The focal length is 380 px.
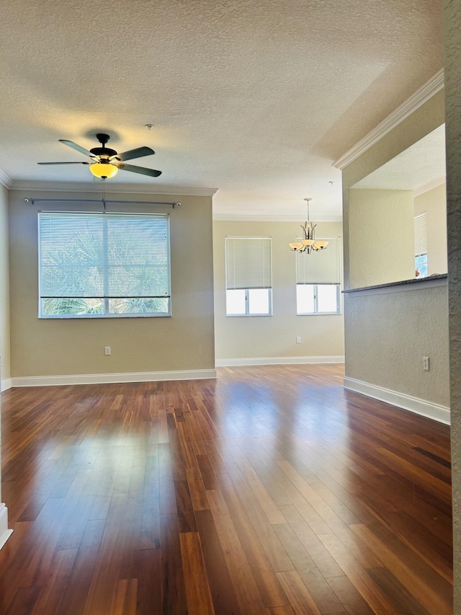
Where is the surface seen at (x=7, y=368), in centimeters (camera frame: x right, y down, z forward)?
(-313, 86, 540)

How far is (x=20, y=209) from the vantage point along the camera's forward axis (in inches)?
220

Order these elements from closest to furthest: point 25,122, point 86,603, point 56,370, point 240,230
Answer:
point 86,603 → point 25,122 → point 56,370 → point 240,230

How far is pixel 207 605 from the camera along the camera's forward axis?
1.20 m

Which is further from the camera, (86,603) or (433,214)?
(433,214)

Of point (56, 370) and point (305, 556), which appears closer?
point (305, 556)

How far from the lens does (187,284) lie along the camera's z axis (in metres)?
6.00

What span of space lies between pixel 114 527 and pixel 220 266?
20.4 ft

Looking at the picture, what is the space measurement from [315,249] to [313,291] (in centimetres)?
122

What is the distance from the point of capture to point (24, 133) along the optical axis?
13.0 feet

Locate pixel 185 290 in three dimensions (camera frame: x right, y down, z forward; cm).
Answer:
(-70, -26, 600)

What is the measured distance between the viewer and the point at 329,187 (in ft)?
20.1

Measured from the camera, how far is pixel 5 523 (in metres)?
1.60

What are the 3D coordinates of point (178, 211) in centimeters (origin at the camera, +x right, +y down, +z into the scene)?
(-81, -149, 600)

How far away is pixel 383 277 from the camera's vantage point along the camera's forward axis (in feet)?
15.5

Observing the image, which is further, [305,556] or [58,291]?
[58,291]

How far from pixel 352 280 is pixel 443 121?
2001mm

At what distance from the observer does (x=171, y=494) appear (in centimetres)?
199

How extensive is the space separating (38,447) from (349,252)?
3.85 m

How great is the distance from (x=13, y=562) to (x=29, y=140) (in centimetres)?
408

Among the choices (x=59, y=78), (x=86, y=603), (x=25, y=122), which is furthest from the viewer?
(x=25, y=122)

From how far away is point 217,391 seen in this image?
493 centimetres

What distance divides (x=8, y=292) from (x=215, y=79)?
4195mm
